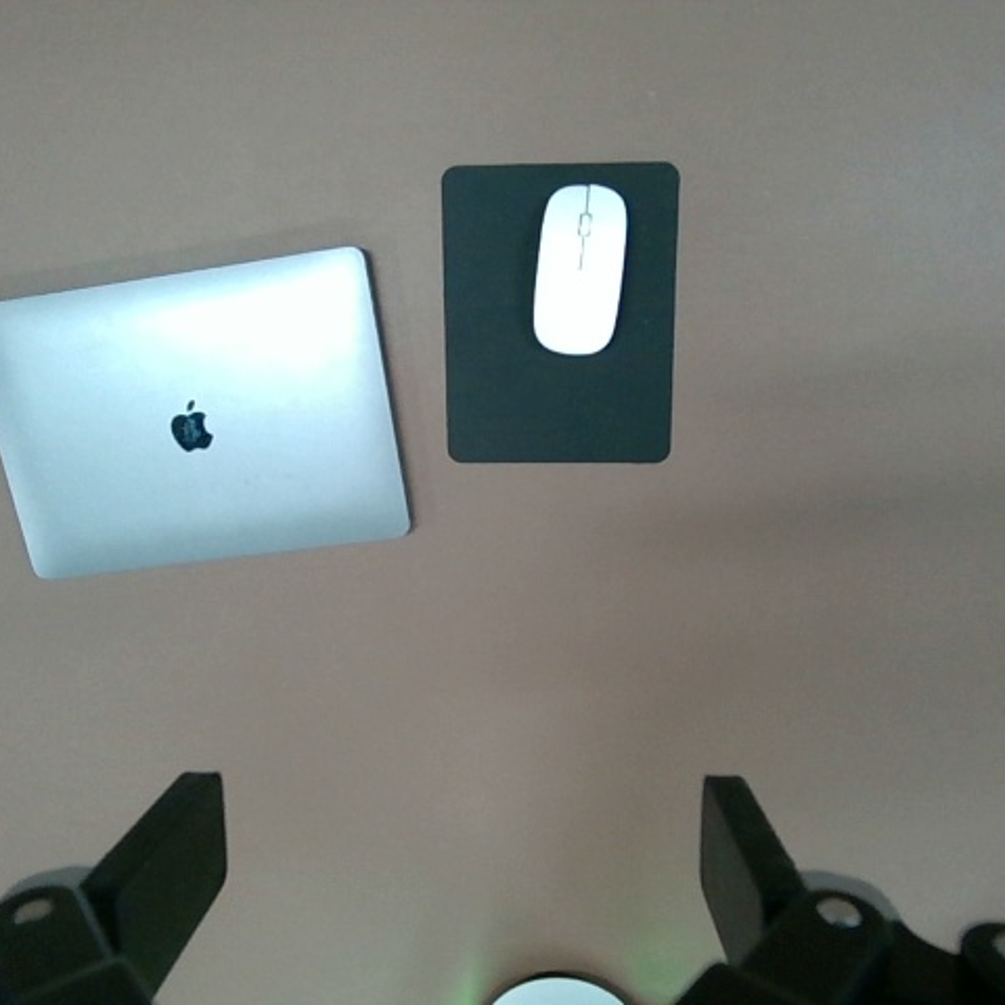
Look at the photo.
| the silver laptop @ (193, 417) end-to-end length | 30.2cm |
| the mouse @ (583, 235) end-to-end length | 11.4cm |
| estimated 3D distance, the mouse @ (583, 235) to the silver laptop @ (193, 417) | 31.1cm |
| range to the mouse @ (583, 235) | 54.7cm |
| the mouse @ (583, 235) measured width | 5.7cm |
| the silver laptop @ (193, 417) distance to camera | 59.9cm |
